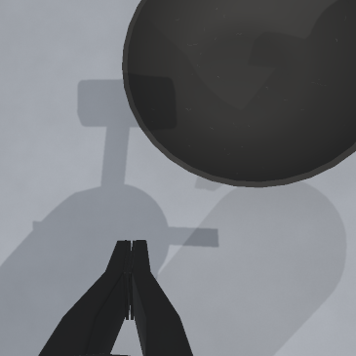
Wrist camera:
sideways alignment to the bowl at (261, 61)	Right: 7.9 centimeters.
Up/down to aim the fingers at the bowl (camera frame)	Up.
